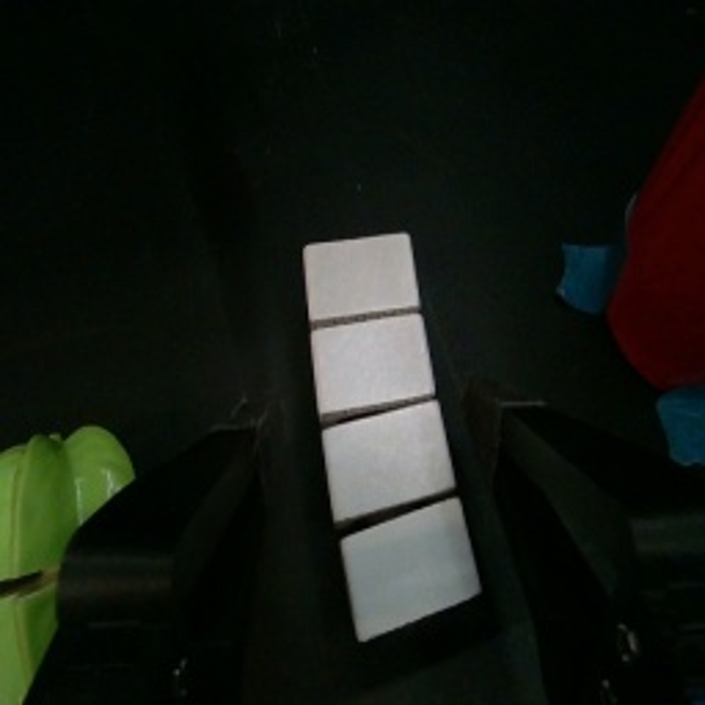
Input: whats closer to the camera the sushi roll at x=384, y=433 or the spot at x=169, y=422
Output: the sushi roll at x=384, y=433
Input: whats closer to the camera the spot at x=323, y=557 or the spot at x=285, y=136
Output: the spot at x=323, y=557
Input: whats closer to the camera the spot at x=356, y=651 or the spot at x=37, y=262
Output: the spot at x=356, y=651
Input: whats closer to the camera the spot at x=381, y=673 or the spot at x=53, y=524
Output: the spot at x=53, y=524
